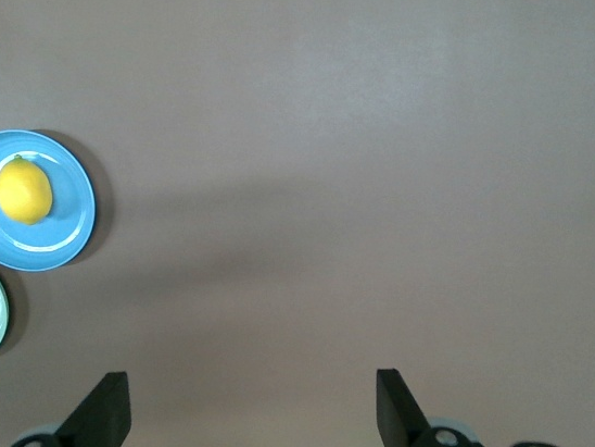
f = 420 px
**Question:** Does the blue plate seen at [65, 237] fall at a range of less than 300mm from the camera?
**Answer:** no

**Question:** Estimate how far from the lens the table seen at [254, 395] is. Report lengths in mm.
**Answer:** 647mm

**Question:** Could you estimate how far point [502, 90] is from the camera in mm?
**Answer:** 551mm

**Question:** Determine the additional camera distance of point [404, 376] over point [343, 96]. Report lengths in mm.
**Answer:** 87mm

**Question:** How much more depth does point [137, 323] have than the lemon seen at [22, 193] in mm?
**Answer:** 104mm

